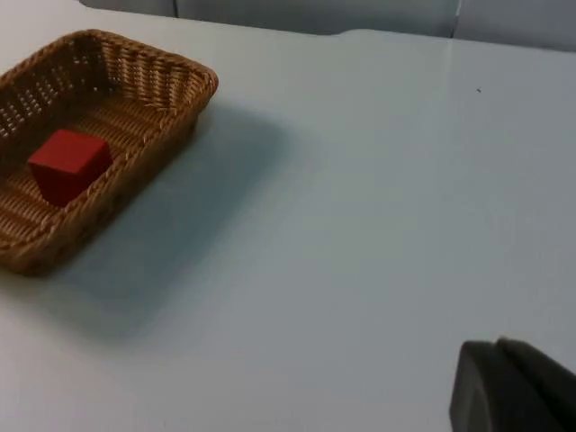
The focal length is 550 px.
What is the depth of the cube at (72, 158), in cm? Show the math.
Actual span: about 7.1 cm
Edge pixels: (40, 189), (95, 137)
Apparent span = sqrt((95 - 40)^2 + (189 - 137)^2) = 76 px
Distance = focal length * actual span / apparent span = 550 * 7.1 / 76 = 51.4 cm
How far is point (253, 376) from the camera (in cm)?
42.1
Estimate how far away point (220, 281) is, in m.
0.479
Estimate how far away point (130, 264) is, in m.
0.490
